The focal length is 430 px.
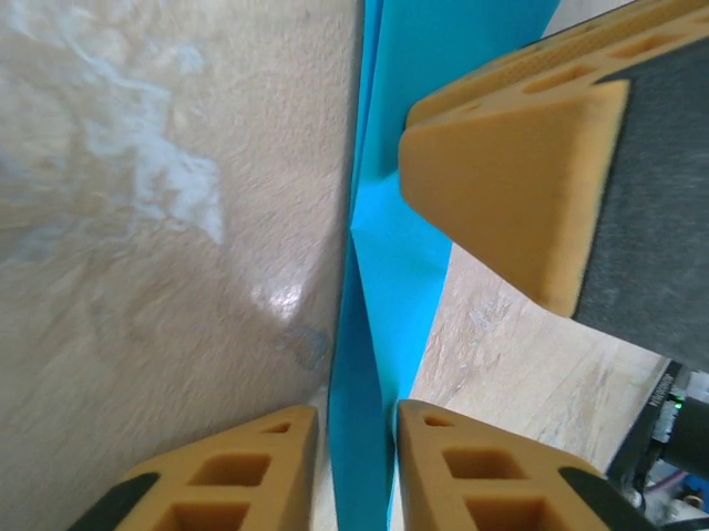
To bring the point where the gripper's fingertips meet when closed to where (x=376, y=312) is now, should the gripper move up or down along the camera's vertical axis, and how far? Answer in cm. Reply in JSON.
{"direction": "up", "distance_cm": 2.3}

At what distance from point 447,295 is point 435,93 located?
56 millimetres

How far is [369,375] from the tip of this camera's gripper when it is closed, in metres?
0.012

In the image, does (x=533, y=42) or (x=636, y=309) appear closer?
(x=636, y=309)

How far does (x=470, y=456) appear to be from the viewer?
7.2 centimetres

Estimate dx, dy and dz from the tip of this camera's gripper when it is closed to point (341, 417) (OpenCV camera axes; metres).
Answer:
(-0.003, 0.002, 0.006)

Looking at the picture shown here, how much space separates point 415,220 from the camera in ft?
0.341

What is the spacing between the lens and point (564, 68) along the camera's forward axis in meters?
0.071

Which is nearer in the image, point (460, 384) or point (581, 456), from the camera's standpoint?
point (460, 384)

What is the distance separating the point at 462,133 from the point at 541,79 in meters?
0.016

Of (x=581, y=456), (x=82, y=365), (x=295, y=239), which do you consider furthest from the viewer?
(x=581, y=456)

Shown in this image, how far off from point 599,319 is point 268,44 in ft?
0.229

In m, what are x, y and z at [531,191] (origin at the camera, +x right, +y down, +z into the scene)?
(0.027, -0.011, 0.065)

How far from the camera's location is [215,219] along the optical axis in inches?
2.84

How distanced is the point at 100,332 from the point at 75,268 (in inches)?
0.41

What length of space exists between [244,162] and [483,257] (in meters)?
0.045

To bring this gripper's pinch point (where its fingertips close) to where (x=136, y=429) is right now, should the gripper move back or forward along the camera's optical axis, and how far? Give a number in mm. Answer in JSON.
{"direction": "back", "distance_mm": 23}

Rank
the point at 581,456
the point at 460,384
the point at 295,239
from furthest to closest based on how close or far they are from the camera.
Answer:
the point at 581,456
the point at 460,384
the point at 295,239

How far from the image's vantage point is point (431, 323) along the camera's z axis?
0.386 feet

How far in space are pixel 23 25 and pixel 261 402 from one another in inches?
2.77

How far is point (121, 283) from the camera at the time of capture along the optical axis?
6.4cm

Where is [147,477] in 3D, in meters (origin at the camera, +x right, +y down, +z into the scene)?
(-0.030, 0.032, 0.063)

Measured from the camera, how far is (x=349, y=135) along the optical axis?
3.43 inches

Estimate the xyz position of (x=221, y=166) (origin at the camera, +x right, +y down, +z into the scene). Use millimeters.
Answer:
(-21, -16, 71)

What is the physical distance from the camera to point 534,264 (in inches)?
2.70

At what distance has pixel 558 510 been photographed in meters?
0.054

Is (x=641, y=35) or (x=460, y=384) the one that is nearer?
(x=641, y=35)
